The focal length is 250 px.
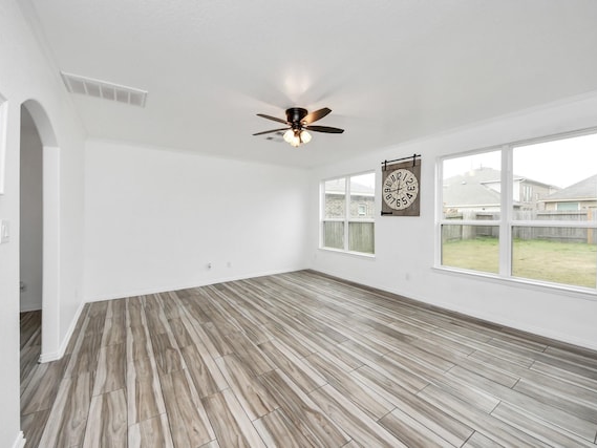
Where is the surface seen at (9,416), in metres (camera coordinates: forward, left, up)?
(1.40, 1.51, -1.01)

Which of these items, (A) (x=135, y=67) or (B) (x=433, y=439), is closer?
(B) (x=433, y=439)

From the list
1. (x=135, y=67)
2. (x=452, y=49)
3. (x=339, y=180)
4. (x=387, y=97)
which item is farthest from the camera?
(x=339, y=180)

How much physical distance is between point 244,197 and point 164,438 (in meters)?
4.32

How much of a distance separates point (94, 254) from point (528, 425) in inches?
211

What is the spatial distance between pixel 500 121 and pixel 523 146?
1.34 ft

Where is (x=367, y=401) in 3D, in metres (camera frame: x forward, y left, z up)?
(1.83, -0.51, -1.30)

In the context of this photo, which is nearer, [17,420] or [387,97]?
[17,420]

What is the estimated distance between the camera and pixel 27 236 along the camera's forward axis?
379cm

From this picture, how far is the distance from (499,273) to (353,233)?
270 centimetres

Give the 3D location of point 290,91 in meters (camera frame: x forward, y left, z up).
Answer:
(2.49, 0.07, 1.29)

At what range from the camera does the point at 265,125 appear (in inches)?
135

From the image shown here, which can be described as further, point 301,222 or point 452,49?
point 301,222

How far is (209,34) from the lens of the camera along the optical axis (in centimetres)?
177

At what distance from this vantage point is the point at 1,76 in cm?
131

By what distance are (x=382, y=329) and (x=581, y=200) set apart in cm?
258

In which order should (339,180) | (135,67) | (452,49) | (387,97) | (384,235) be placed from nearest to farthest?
(452,49)
(135,67)
(387,97)
(384,235)
(339,180)

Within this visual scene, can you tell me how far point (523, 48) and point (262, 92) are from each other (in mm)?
2133

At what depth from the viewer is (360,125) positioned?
337 cm

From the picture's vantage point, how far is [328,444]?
149 cm

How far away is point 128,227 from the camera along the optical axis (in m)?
4.31

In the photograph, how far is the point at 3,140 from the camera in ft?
4.17

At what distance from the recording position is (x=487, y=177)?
10.9 feet
